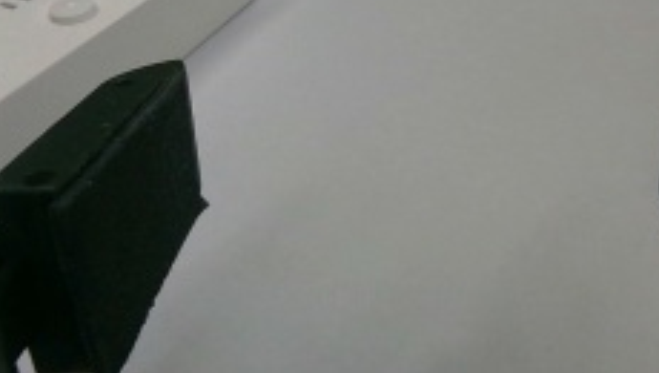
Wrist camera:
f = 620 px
[INFO] real distance the point at (499, 101) to the point at (511, 271): 0.074 m
[INFO] distance camera to the point at (499, 101): 0.215 m
[INFO] the point at (176, 371) distance from the point at (628, 228): 0.125 m
[INFO] depth offset the point at (362, 213) relative to the point at (176, 371): 0.031 m
[INFO] viewer distance to the point at (520, 53): 0.236 m
[INFO] nearest to cam (the point at (259, 58)|the point at (628, 228)): the point at (628, 228)
[INFO] the point at (511, 271) depth value: 0.163 m
